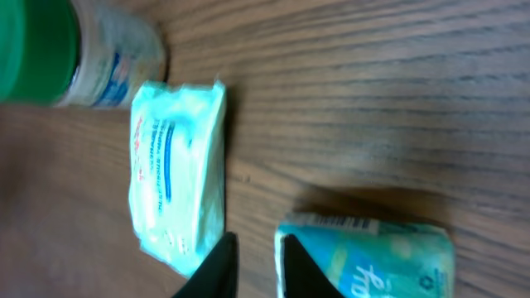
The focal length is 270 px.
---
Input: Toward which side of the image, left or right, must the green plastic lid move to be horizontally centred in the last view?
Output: Right.
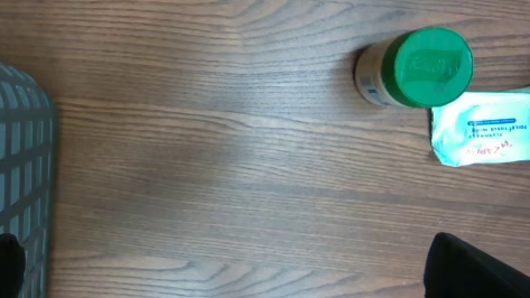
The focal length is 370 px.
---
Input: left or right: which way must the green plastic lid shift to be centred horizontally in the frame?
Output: Left.
